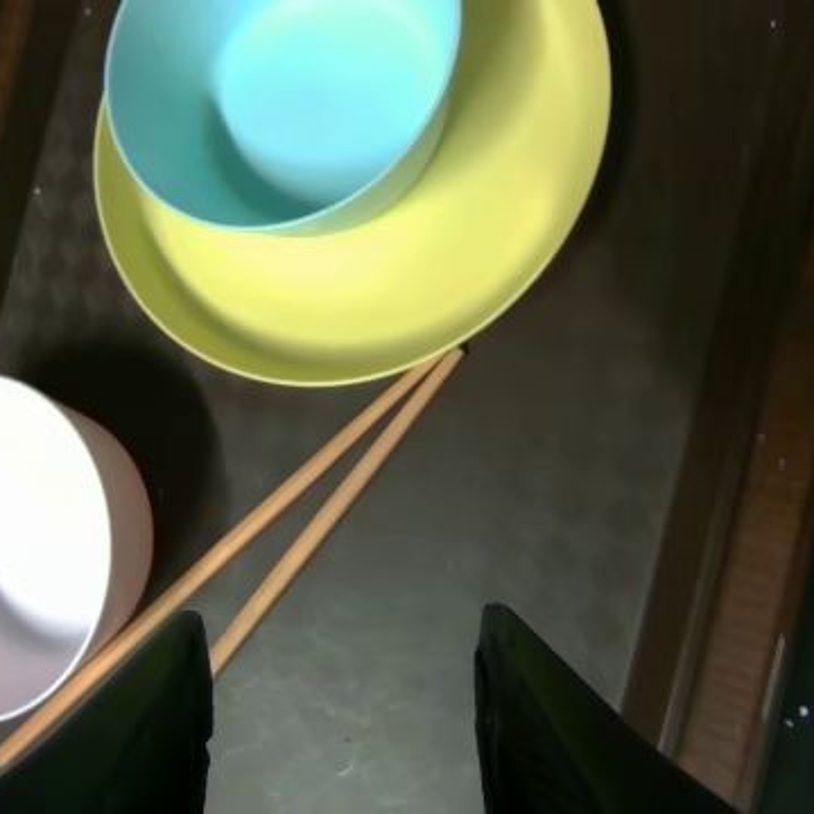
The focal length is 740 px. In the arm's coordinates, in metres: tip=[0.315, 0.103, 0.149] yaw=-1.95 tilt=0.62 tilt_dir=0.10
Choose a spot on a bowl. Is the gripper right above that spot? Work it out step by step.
Bowl: pixel (276, 93)
Spot straight below the gripper: (478, 563)
Offset right in the picture ≈ -0.070 m
Offset up in the picture ≈ 0.172 m
Picture right, in the arm's axes = (cos(yaw), sin(yaw)) = (cos(-1.95), sin(-1.95)) = (-0.370, -0.929)
Picture up, in the arm's axes = (-sin(yaw), cos(yaw)) = (0.929, -0.370)
Move = offset right · picture right + offset up · picture up = -0.070 · (-0.370, -0.929) + 0.172 · (0.929, -0.370) = (0.186, 0.001) m
New position = tip + move = (0.315, 0.103) + (0.186, 0.001) = (0.501, 0.104) m
Length of the move = √(0.186² + 0.001²) = 0.186 m
Lined up (within 0.02 m)? 0.186 ≥ 0.02, so no
